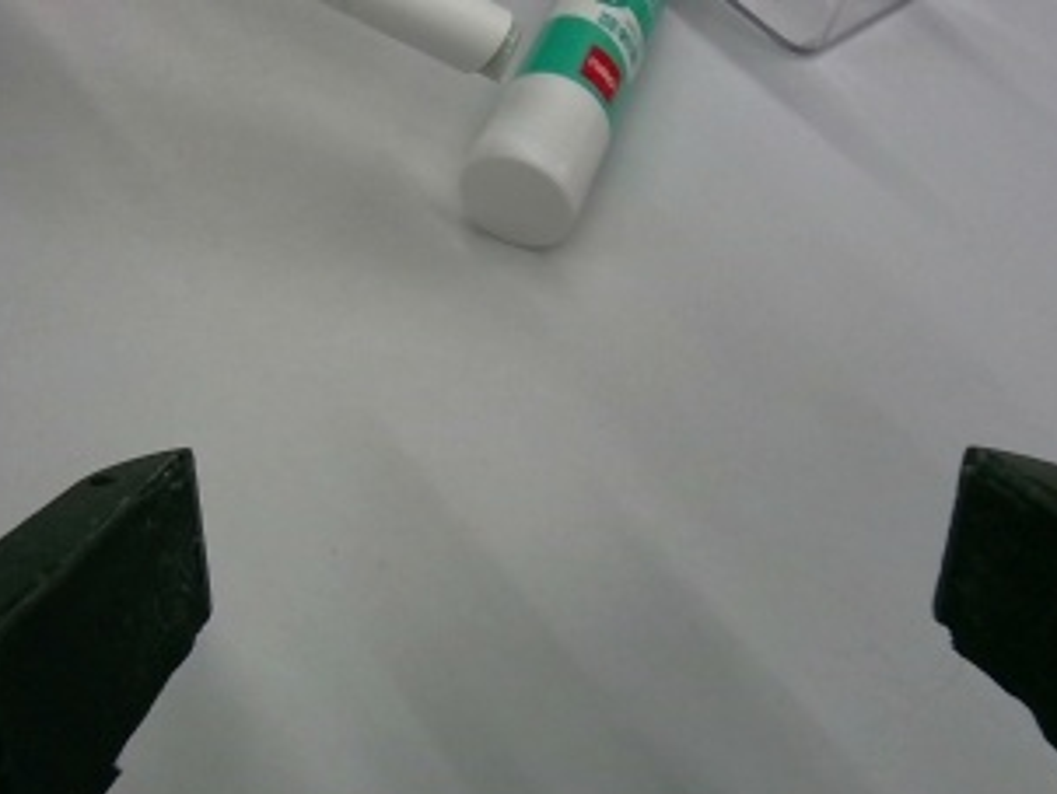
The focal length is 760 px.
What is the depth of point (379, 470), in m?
0.143
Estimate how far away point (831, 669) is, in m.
0.136
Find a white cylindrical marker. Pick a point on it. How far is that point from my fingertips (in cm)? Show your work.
Where the fingertips would meet: pixel (559, 463), depth ≈ 11.2 cm
White cylindrical marker: pixel (540, 148), depth ≈ 15.0 cm
Forward = object depth - fingertip depth = 15.0 - 11.2 = 3.8 cm
Right of the fingertips ≈ -0.1 cm
Down from the fingertips ≈ -6.0 cm
Straight-line distance = sqrt(forward^2 + right^2 + down^2) = sqrt(3.8^2 + (-0.1)^2 + (-6.0)^2) = 7.1 cm
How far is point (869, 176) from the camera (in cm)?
19.1
